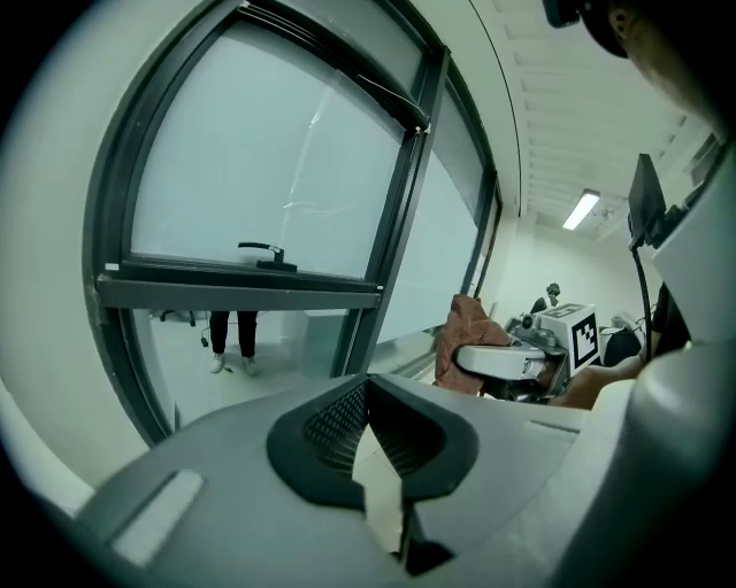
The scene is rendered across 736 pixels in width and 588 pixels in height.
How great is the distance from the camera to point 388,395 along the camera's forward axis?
8.6 centimetres

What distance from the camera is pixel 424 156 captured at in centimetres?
66.1

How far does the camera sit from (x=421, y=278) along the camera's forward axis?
118.8 centimetres

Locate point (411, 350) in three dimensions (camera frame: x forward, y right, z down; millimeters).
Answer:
(1776, 447, 630)

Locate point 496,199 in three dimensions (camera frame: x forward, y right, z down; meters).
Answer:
(2.160, 1.977, -1.456)

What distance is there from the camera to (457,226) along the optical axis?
139.5 centimetres

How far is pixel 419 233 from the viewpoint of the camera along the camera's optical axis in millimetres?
990

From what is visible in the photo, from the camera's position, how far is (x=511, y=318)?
8.886ft

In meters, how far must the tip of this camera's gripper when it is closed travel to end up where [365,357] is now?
0.795

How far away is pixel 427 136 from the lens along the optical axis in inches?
24.59

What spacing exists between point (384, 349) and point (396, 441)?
134.2cm

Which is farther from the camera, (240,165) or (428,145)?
(428,145)

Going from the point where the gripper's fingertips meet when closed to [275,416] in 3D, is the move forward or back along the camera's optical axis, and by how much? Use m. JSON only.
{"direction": "back", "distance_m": 0.053}

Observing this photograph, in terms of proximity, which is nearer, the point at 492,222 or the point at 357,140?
the point at 357,140

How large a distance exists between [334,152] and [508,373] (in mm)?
713

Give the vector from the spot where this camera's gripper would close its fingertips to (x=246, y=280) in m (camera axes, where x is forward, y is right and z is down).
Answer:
(0.273, -0.316, -0.082)

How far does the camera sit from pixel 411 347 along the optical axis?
1.733 metres

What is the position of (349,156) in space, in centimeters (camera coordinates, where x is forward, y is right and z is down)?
(53.0, -7.3, -49.0)

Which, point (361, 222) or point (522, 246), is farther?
point (522, 246)

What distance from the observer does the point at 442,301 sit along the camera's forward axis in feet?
5.542

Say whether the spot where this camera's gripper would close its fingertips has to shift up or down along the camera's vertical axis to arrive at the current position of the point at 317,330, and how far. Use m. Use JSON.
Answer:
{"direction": "down", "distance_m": 0.134}

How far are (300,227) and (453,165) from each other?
127.5 cm

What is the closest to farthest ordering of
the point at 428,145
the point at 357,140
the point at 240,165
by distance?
the point at 240,165
the point at 357,140
the point at 428,145

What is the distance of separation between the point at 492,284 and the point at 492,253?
1.854ft

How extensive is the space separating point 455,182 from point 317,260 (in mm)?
1290

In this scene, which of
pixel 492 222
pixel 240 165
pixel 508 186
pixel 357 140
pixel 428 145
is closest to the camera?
pixel 240 165

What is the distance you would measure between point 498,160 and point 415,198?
202.4cm
